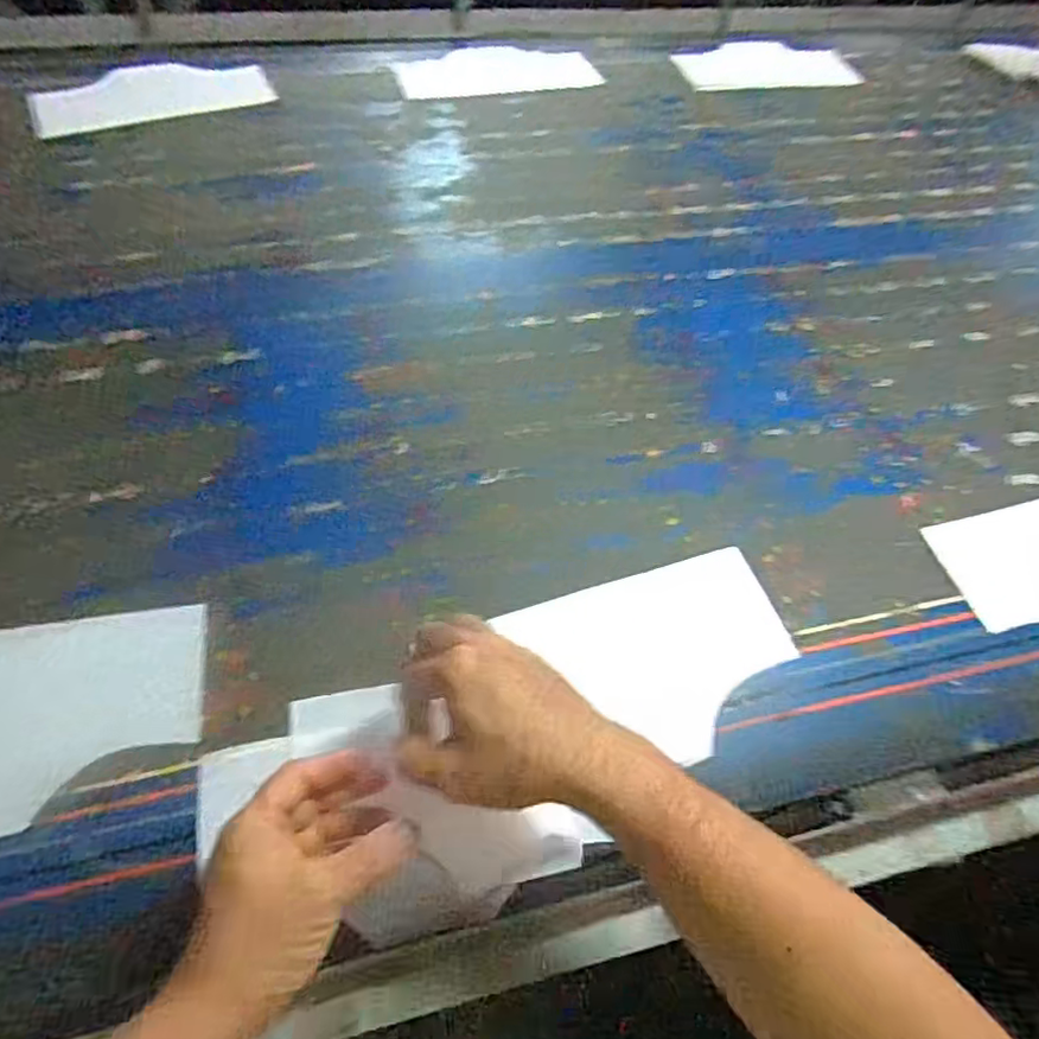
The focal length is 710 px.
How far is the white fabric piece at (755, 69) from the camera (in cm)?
121.4
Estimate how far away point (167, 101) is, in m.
1.022
